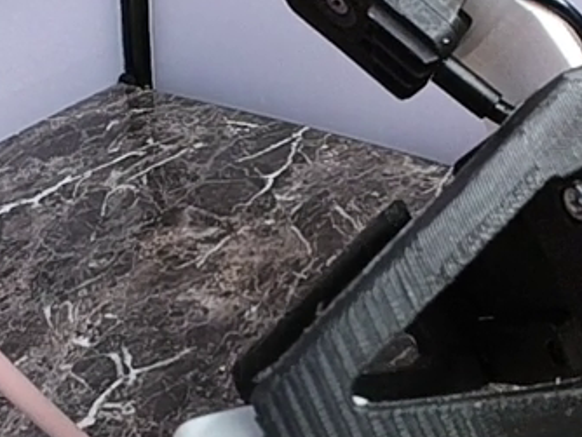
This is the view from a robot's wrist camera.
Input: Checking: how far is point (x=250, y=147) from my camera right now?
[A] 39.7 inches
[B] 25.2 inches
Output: B
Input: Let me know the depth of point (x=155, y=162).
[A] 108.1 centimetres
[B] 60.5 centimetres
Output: B
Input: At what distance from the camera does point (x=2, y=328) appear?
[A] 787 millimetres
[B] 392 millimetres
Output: B
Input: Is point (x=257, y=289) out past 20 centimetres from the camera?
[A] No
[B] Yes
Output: B
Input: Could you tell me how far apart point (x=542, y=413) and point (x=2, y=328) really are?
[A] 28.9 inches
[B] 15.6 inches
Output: B
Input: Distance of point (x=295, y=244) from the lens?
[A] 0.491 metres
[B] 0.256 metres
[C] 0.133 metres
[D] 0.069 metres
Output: A
